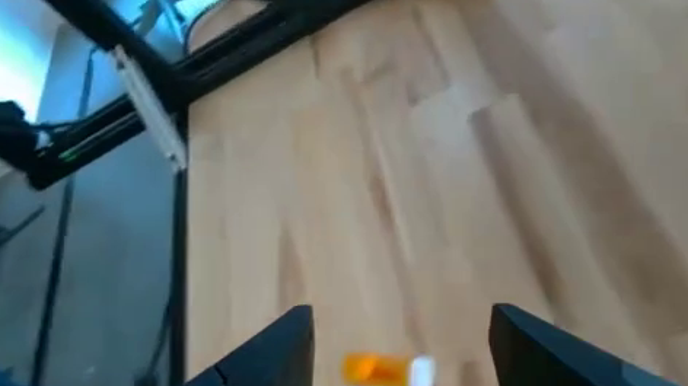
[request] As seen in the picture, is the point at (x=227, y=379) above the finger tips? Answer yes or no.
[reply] No.
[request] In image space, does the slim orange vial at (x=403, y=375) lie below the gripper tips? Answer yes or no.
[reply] Yes.
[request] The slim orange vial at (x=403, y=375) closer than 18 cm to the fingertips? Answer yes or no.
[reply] No.
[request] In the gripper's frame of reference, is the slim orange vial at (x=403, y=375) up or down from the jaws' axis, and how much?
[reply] 15.2 cm down.
